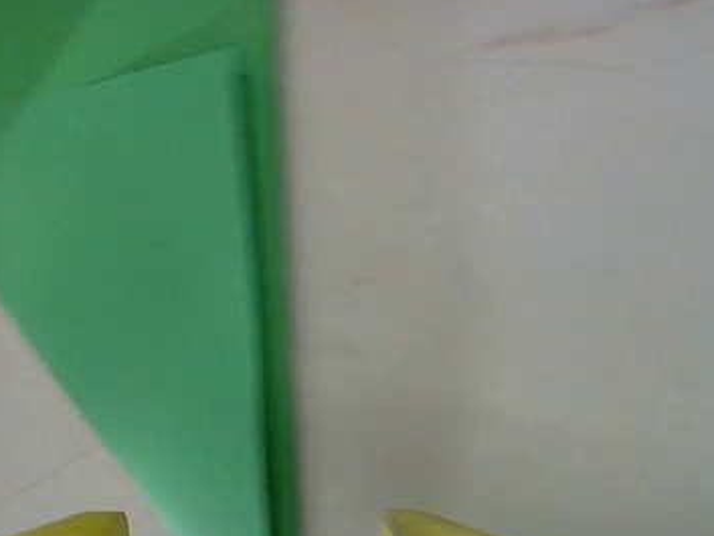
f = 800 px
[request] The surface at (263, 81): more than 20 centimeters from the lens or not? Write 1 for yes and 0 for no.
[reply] 0
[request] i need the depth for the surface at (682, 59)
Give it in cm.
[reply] 10.1
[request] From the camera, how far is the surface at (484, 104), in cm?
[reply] 11.0
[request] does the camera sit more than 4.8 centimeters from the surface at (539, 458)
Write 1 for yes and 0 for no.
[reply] 1
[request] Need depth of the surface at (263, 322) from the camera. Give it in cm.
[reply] 12.3
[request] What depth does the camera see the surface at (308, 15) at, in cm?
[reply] 11.8
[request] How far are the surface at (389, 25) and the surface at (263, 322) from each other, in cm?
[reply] 4.8
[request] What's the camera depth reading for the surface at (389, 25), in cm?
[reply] 11.4
